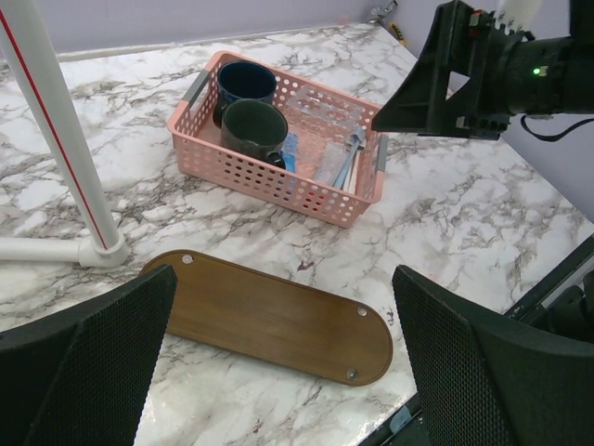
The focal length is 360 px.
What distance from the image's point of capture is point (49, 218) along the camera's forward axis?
445mm

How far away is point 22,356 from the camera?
0.069 meters

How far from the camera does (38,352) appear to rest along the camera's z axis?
0.239ft

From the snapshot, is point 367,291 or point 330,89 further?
point 330,89

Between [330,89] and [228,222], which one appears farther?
[330,89]

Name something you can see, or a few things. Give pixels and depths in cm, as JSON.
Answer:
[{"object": "white pole", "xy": [57, 120], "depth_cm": 24.2}, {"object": "brown oval tray", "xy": [268, 316], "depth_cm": 42.2}, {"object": "basket", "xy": [268, 185], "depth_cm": 50.7}]

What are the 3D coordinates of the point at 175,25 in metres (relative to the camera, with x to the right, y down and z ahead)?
(-0.235, -0.381, 0.680)

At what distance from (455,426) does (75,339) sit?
0.316 ft

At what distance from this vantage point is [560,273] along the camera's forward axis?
619 millimetres

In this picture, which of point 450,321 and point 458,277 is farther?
point 458,277

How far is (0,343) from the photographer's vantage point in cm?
7.5

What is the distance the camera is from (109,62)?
2.025 feet

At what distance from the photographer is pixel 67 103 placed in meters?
0.240

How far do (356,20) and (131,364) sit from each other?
39.72 inches

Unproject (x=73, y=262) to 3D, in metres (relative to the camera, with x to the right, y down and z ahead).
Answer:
(-0.266, 0.041, 0.424)

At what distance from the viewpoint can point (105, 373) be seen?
0.320 feet

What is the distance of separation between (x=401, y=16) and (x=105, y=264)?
90.6cm

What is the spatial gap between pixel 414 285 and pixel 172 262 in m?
0.356
